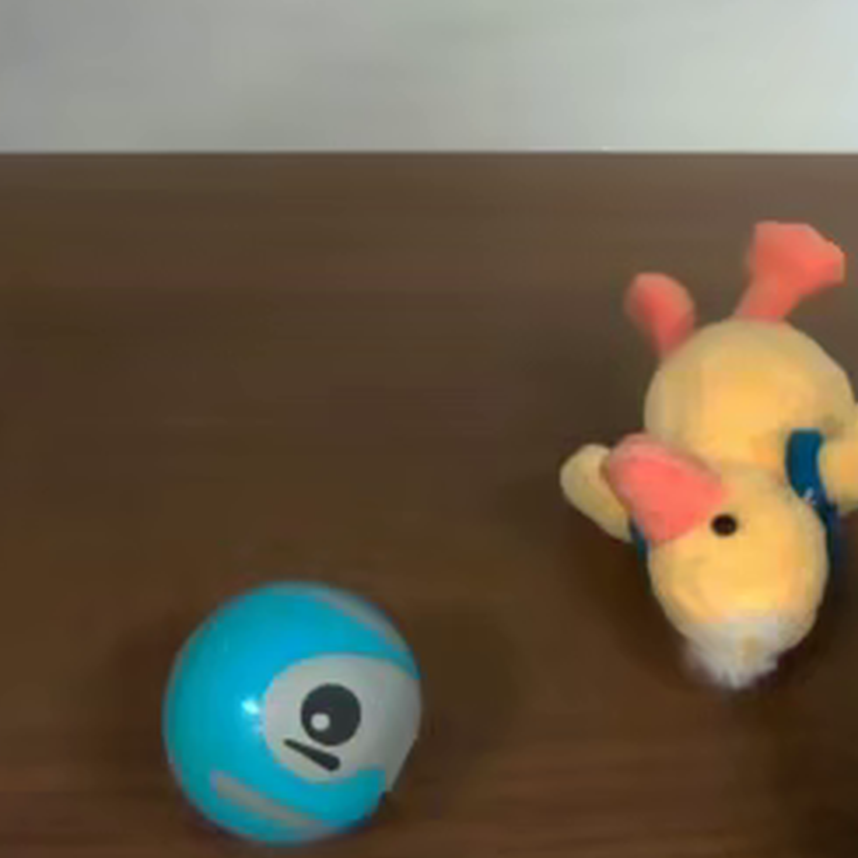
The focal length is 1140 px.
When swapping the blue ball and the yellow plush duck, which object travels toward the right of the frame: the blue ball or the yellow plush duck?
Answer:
the blue ball
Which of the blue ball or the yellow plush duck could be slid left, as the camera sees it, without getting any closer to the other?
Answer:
the blue ball
